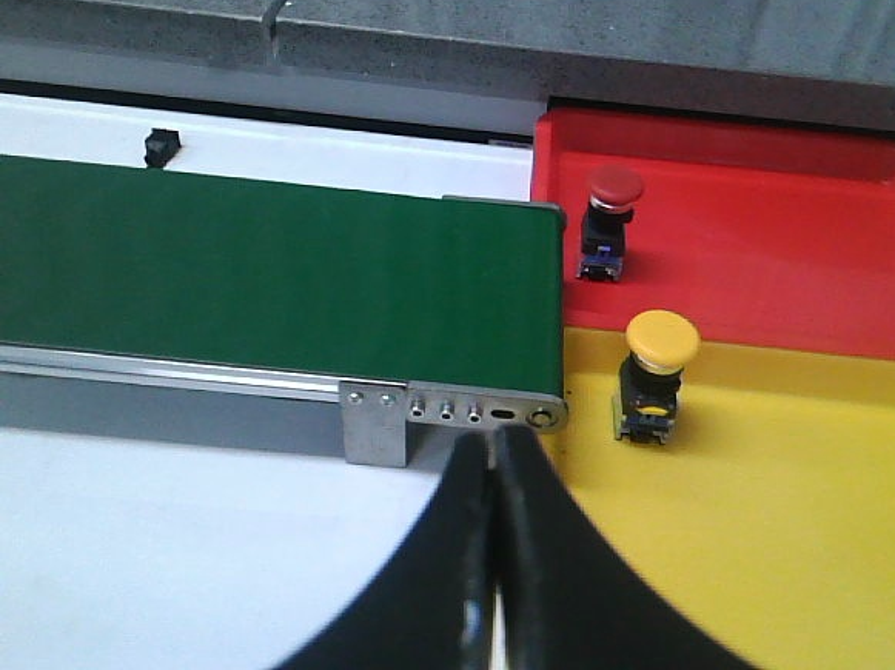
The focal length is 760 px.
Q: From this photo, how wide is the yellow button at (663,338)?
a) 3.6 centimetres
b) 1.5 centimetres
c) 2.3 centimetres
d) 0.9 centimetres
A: a)
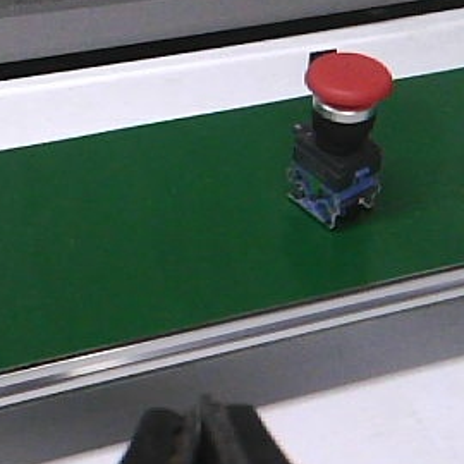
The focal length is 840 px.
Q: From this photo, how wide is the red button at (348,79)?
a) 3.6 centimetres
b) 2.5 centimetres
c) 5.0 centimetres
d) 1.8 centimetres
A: a)
